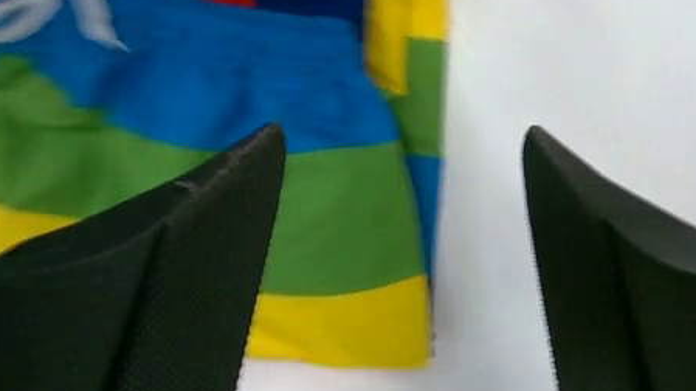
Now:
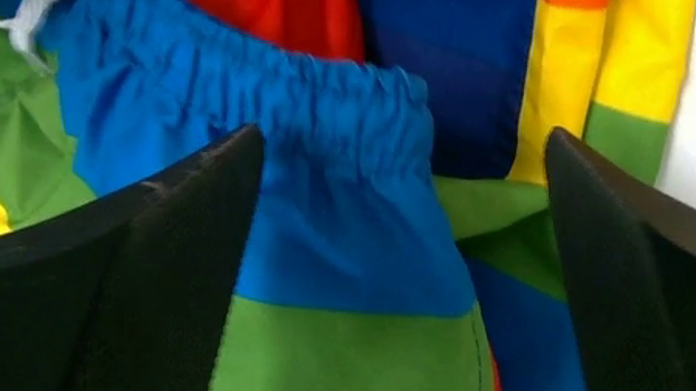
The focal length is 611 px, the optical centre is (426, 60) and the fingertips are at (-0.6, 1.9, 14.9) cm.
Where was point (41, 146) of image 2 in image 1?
[21, 132]
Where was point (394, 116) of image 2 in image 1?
[353, 43]
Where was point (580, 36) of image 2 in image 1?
[401, 0]
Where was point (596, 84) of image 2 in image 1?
[409, 26]
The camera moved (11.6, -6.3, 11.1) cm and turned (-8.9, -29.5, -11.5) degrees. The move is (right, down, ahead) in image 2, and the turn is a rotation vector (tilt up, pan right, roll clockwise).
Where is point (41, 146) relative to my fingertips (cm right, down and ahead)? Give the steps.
In image 1: (21, 132)
Lens distortion: small
Without the rotation = (21, 132) rotated by (8.9, 29.5, 11.5) degrees = (385, -9)
Shift in x = 385 - 41 = 344 px
Pixels from centre = 385 - 426 = -41 px
Depth = (focal length * move right - pixels from centre * move ahead) / shift = (611 * 11.6 - (-41) * 11.1) / 344 = (7087.6 - (-455.1)) / 344 = 7542.7 / 344 = 21.9 cm
Right of the camera ~ -14.0 cm
Down from the camera ~ 3.1 cm
Offset = (right, down, depth) - fingertips = (-14.0, 3.1, 21.9) - (-0.6, 1.9, 14.9) = (-13.4, 1.2, 7.0) cm
Is that point where the fingertips would close? no
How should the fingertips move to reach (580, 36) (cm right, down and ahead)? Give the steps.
In image 1: (401, 0)
Lens distortion: small
Without the rotation = (401, 0) rotated by (8.9, 29.5, 11.5) degrees = (769, -83)
Shift in x = 769 - 580 = 189 px
Pixels from centre = 769 - 426 = 343 px
Depth = (focal length * move right - pixels from centre * move ahead) / shift = (611 * 11.6 - 343 * 11.1) / 189 = (7087.6 - 3807.3) / 189 = 3280.3 / 189 = 17.4 cm
Right of the camera = (x - centre x) * depth / focal length = (580 - 426) * 17.4 / 611 = 4.4 cm
Down from the camera = (y - centre y) * depth / focal length = (36 - 60) * 17.4 / 611 = -0.7 cm
Offset = (right, down, depth) - fingertips = (4.4, -0.7, 17.4) - (-0.6, 1.9, 14.9) = (5.0, -2.6, 2.5) cm
Is that point where the fingertips would close? no
